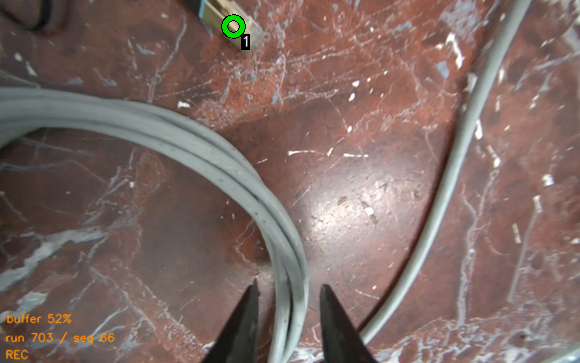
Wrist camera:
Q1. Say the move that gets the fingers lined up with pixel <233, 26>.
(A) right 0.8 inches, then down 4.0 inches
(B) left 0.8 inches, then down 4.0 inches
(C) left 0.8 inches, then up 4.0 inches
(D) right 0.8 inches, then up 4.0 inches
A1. (C)

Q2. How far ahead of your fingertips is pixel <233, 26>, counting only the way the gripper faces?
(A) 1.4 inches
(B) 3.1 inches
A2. (A)

